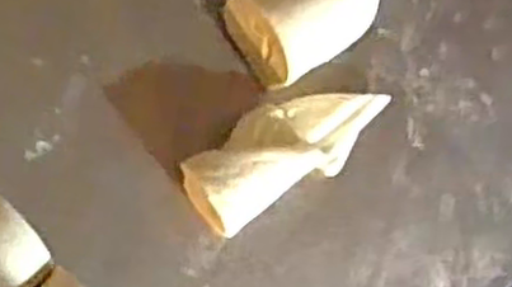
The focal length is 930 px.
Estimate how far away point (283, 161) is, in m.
0.462
